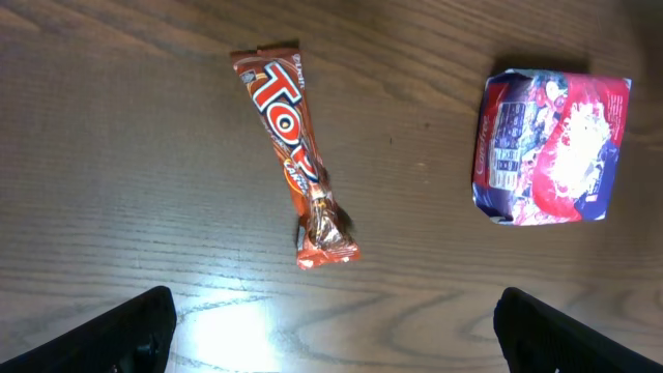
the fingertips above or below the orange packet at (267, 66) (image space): below
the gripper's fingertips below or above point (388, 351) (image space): above
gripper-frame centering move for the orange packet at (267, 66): left by 46 mm, up by 44 mm
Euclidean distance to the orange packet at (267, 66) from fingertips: 188 mm
